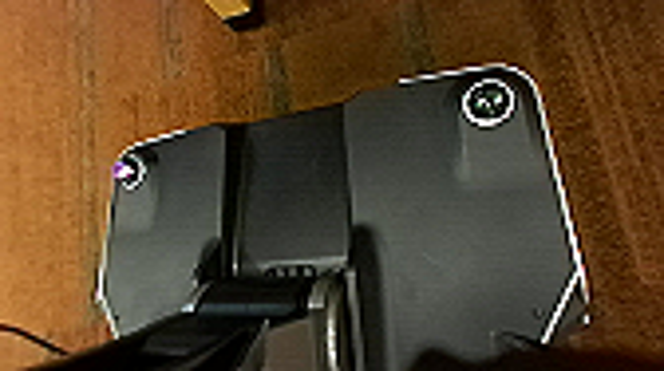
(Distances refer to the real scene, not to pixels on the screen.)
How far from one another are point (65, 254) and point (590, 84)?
1.338 meters

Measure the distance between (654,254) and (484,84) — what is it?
45.1cm

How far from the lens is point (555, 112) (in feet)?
2.117

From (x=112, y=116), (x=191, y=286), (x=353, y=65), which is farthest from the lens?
(x=112, y=116)

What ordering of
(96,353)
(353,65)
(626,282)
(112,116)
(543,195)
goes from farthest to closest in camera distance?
1. (112,116)
2. (353,65)
3. (626,282)
4. (543,195)
5. (96,353)

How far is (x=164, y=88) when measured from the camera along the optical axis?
955mm

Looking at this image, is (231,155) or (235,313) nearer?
(235,313)

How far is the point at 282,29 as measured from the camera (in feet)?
2.770

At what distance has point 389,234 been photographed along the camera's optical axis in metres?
0.416

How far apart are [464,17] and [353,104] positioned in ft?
1.365

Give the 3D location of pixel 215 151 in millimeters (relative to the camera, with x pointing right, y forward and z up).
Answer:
(-174, 538, 50)

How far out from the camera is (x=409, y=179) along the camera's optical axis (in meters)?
0.419

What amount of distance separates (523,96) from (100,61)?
1.146m

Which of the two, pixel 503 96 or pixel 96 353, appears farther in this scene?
pixel 503 96

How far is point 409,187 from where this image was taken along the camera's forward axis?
418mm

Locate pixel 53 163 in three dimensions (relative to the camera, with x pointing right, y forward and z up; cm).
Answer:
(-84.3, 108.1, 6.5)

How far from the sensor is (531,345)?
119mm

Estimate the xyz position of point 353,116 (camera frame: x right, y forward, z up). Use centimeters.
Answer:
(2.9, 45.8, 8.9)

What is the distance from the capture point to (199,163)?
0.548m

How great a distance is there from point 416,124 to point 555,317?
248 mm

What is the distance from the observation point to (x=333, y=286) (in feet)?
1.199

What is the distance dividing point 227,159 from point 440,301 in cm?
35.1

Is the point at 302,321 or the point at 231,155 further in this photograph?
the point at 231,155
